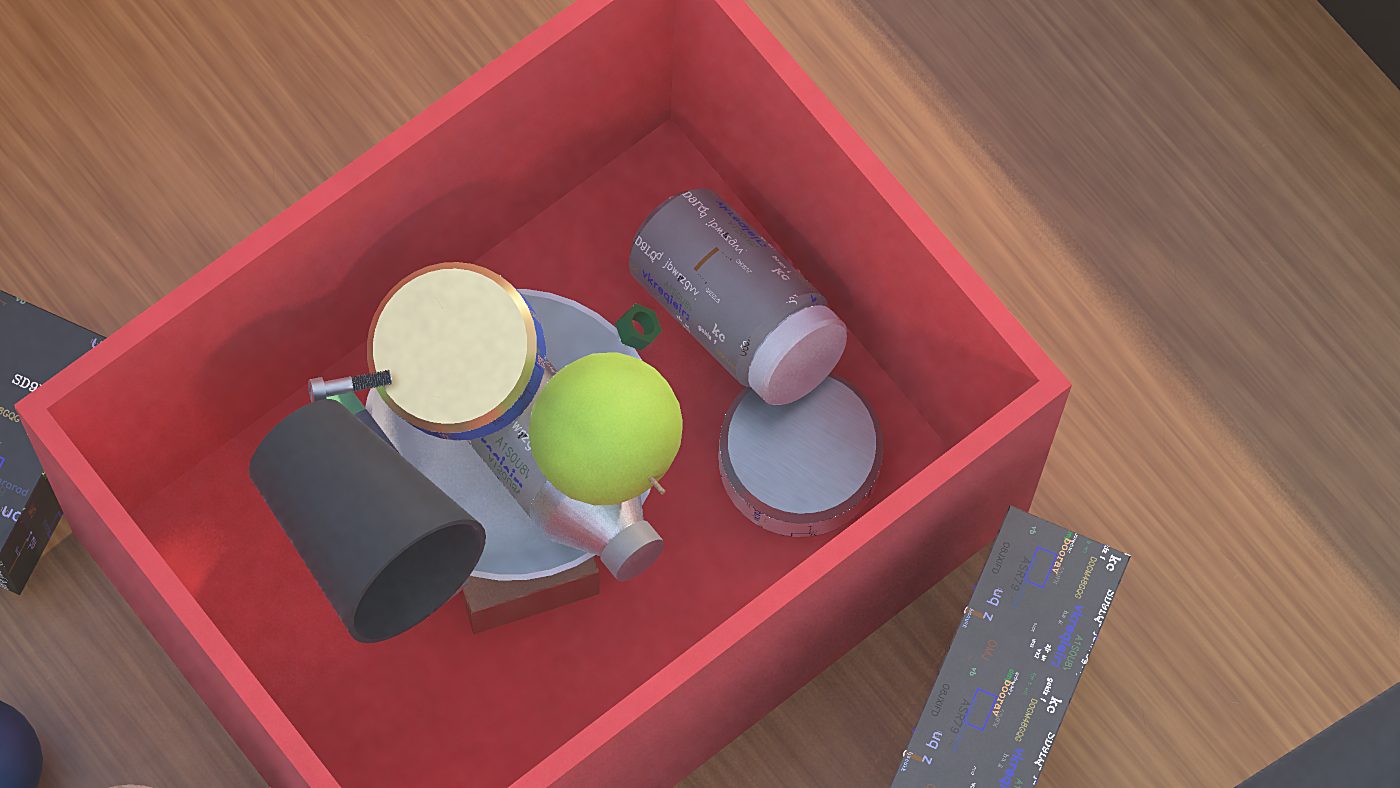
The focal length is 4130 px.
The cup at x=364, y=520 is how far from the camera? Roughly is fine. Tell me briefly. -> Close to 193 centimeters.
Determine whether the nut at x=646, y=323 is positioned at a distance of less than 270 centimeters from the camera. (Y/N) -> Y.
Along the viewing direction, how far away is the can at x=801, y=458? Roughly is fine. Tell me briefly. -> Maybe 213 centimeters.
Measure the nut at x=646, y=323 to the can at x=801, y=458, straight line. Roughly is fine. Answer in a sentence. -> That's roughly 11 centimeters.
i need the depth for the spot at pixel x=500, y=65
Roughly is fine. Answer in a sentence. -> It's about 200 centimeters away.
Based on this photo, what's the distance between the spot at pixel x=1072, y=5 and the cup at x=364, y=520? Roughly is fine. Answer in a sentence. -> The distance is about 55 centimeters.
